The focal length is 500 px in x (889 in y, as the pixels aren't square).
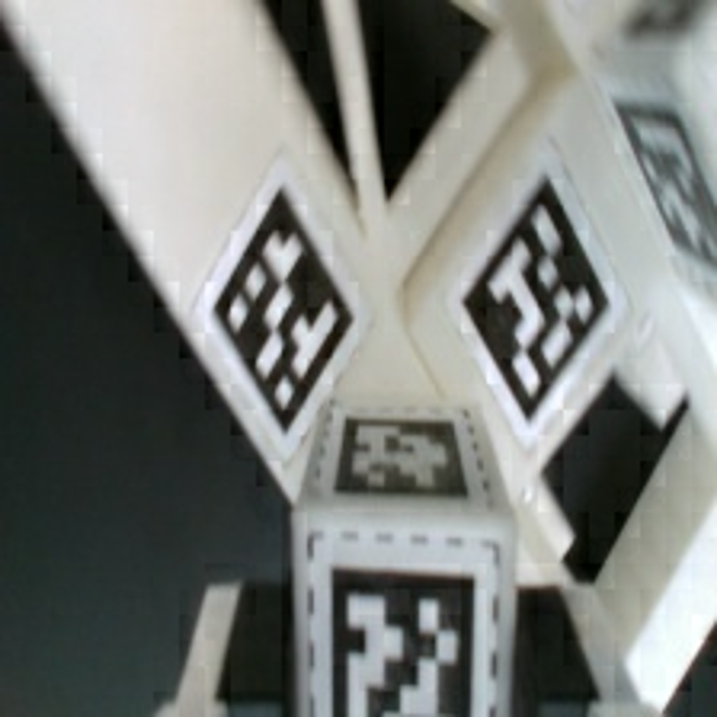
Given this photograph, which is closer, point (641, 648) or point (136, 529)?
point (641, 648)

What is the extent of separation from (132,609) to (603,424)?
0.20 metres

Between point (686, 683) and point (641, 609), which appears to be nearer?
point (641, 609)

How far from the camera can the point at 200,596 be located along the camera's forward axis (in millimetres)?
221

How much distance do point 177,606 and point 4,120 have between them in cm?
12.8

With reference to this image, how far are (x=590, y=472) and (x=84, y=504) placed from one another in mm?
211

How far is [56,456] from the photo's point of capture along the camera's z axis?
8.33 inches

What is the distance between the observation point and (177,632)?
0.22m

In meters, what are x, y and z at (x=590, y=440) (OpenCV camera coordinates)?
(0.091, 0.020, 0.204)

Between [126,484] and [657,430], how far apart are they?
21.8 centimetres

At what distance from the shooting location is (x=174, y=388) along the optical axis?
0.675ft

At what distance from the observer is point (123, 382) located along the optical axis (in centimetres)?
20.6

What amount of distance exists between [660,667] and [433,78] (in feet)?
0.48

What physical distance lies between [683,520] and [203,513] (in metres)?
0.18

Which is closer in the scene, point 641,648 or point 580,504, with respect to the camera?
point 641,648

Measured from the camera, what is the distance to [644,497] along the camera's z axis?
0.20 m

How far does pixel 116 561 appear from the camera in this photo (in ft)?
0.72

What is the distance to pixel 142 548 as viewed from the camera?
21.8 cm

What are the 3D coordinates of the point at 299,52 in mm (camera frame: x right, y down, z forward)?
(-23, -61, 184)

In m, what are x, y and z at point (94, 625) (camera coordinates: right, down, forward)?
(-0.119, 0.068, 0.225)

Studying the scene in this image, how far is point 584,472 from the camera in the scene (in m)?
0.21
